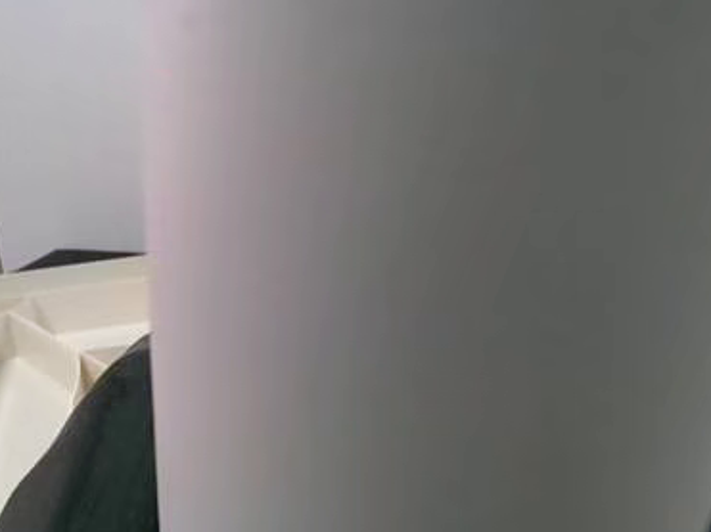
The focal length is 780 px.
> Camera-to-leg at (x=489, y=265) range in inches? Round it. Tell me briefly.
Close to 2 inches.
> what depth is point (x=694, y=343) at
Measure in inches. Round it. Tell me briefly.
It's about 2 inches away.
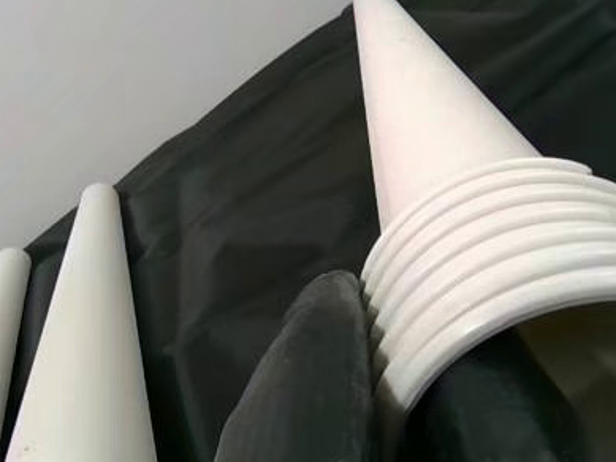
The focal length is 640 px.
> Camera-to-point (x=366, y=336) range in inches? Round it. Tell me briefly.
Close to 3 inches.
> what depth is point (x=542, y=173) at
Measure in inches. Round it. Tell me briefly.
It's about 3 inches away.
